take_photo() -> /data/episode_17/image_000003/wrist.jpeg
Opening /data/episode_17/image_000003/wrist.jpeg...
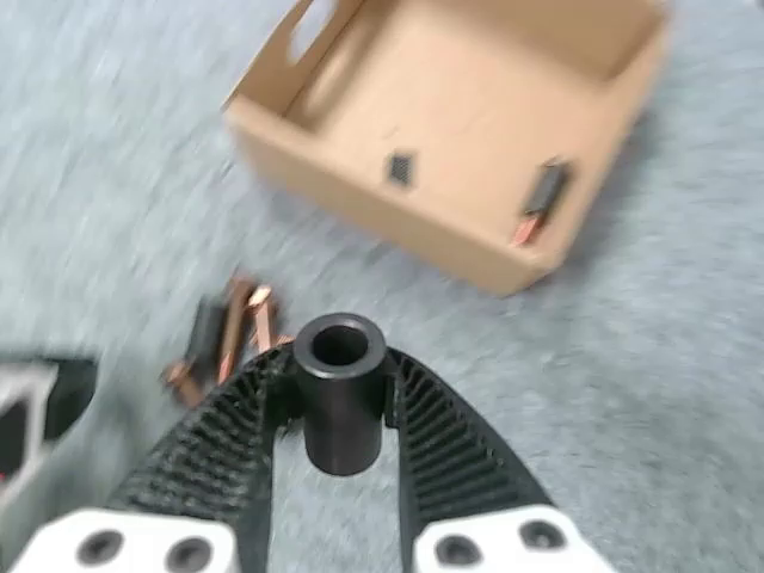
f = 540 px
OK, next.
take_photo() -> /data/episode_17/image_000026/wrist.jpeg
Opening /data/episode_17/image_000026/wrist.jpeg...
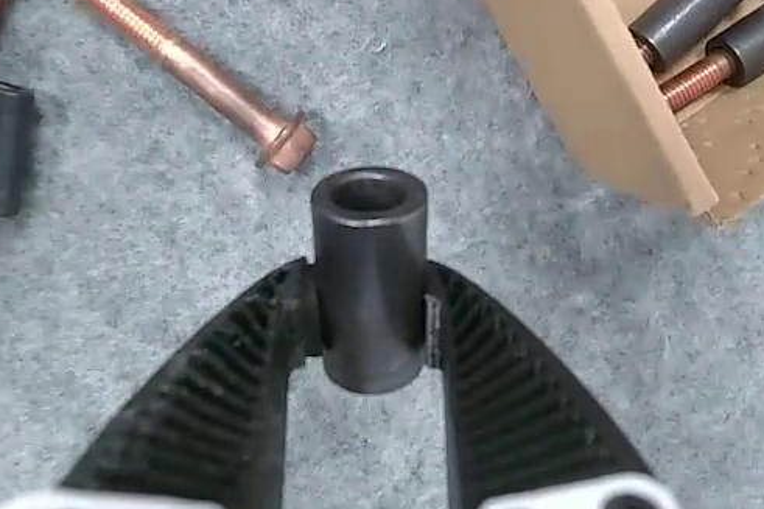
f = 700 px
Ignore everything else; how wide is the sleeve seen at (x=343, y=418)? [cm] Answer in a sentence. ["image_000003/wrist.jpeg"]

The physical width of the sleeve seen at (x=343, y=418) comes out to 2.0 cm.

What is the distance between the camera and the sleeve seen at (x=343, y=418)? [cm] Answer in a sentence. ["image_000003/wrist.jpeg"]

The z-distance from the camera to the sleeve seen at (x=343, y=418) is 12.2 cm.

